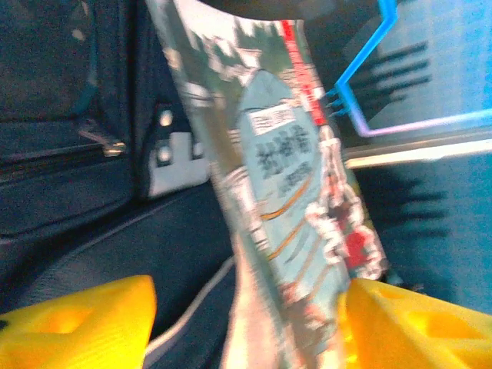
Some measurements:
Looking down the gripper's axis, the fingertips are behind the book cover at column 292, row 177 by 4.2in.
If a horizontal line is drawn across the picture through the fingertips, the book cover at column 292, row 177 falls above it.
